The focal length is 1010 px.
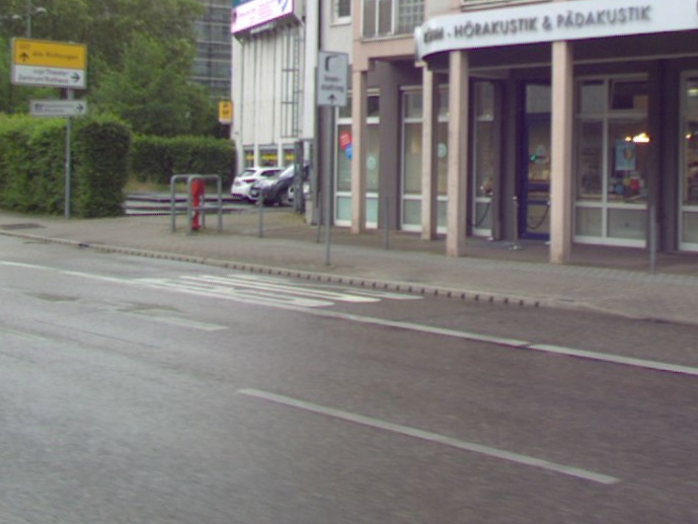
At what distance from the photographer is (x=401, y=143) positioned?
78.0ft

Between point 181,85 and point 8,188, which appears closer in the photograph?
point 8,188

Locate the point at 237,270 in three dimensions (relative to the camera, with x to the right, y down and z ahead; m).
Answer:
(-1.92, 0.11, 18.01)

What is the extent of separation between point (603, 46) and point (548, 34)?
130 cm

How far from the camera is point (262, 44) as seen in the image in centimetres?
5236

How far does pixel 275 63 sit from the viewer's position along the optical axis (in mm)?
50758

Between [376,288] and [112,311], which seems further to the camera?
[376,288]

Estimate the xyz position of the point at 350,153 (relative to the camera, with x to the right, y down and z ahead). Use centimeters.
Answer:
(5, -262, 2506)

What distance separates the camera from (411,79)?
76.2 feet

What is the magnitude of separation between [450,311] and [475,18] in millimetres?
6456

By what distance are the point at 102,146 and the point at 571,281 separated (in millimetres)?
16469

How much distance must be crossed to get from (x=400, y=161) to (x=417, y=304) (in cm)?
987

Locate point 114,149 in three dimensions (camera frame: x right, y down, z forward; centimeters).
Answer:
(-637, -301, 2803)

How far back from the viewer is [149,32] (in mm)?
72460

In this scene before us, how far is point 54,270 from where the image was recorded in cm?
1870

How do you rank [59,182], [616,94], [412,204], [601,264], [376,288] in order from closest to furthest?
1. [376,288]
2. [601,264]
3. [616,94]
4. [412,204]
5. [59,182]

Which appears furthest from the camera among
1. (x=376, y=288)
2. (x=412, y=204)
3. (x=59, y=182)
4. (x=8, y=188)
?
(x=8, y=188)

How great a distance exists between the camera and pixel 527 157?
21.2m

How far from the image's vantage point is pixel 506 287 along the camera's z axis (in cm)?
1480

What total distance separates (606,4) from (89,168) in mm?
16486

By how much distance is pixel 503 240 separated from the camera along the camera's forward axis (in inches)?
848

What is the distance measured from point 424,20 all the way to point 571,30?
569 cm

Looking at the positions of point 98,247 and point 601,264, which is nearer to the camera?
point 601,264
